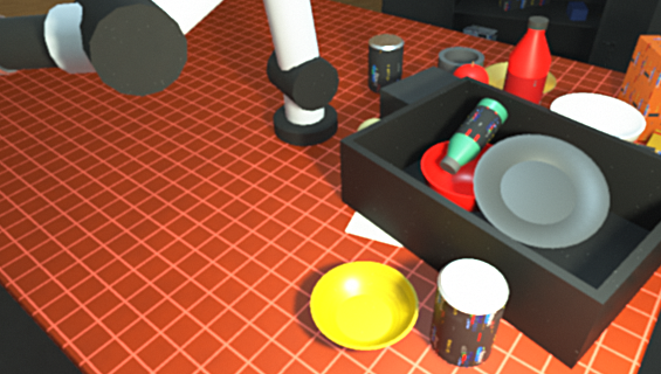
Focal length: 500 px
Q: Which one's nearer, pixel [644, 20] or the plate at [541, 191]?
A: The plate at [541, 191]
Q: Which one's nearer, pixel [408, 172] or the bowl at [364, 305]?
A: The bowl at [364, 305]
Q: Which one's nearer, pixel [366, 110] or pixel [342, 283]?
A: Pixel [342, 283]
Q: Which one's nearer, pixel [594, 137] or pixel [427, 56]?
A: Pixel [594, 137]
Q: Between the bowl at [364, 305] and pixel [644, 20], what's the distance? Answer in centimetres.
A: 160.0 cm
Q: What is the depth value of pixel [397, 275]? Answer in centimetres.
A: 65.5 cm
